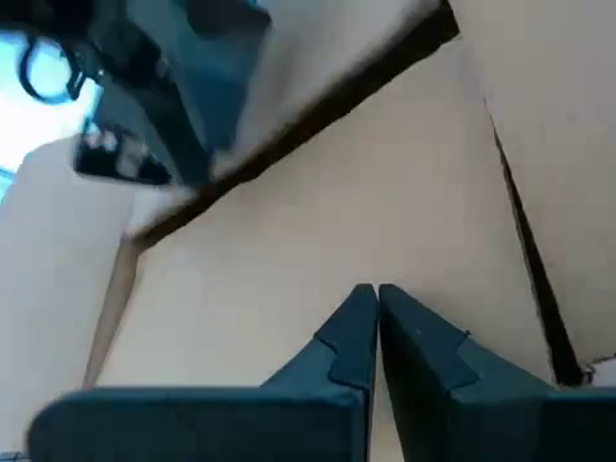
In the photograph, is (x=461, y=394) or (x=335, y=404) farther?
(x=461, y=394)

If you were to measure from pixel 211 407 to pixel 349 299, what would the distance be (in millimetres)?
60

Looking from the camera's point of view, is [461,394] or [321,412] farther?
[461,394]

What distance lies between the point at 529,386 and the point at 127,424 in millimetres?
51

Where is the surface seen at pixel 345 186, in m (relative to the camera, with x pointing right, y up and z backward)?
(0.013, 0.015, -0.144)

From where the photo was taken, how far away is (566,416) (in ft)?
0.11

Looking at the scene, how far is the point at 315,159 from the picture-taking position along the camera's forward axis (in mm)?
164

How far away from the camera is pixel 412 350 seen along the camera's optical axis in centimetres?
7.3

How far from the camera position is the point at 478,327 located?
9.4 cm

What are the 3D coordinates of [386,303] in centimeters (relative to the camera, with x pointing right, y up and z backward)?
(1.8, -1.6, -9.2)

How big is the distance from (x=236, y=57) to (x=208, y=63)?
0.042 ft

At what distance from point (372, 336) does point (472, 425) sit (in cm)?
2.8

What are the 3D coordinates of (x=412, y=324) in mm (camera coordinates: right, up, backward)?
(20, -18, -79)

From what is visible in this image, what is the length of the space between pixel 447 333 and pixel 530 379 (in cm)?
1.8

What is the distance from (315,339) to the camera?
0.07 metres

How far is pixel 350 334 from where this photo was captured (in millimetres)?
74

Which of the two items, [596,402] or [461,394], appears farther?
[461,394]

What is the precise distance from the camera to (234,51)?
0.521ft

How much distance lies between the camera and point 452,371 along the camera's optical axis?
61mm

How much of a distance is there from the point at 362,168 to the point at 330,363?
0.293 feet

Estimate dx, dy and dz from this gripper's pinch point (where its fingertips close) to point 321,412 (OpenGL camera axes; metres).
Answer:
(-0.018, 0.005, 0.074)

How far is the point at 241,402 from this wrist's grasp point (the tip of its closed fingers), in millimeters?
78

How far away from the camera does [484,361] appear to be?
0.06 m
